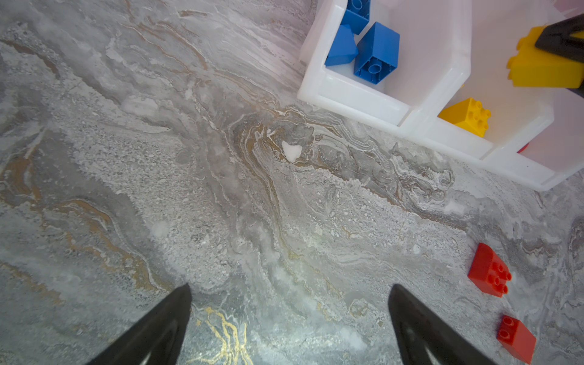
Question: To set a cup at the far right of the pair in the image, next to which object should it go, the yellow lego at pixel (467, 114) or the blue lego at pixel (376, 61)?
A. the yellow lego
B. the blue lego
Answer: A.

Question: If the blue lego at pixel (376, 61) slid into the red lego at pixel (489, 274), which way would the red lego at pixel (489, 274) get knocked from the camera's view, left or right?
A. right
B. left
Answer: A.

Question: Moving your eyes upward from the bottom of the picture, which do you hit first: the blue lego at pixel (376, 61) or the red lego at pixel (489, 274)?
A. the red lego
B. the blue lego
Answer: A.

